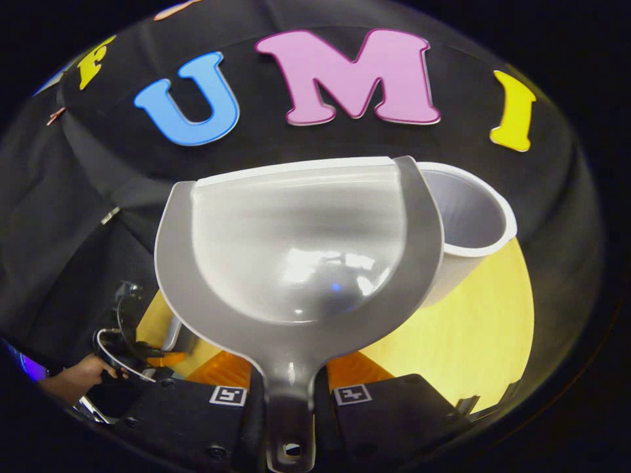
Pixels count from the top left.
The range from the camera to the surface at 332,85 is 35.8 cm.
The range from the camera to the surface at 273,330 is 12.7 cm.
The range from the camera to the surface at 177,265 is 12.9 cm.
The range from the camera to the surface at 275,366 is 8.9 cm.
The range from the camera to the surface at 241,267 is 15.6 cm.
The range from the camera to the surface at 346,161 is 16.0 cm.
